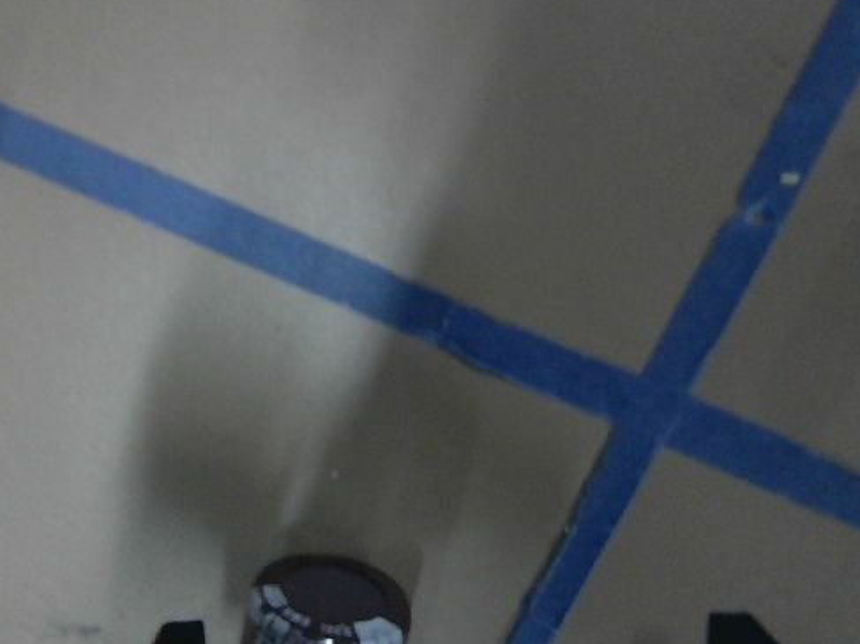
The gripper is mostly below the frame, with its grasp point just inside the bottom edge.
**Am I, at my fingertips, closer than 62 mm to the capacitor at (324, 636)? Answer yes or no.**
Yes

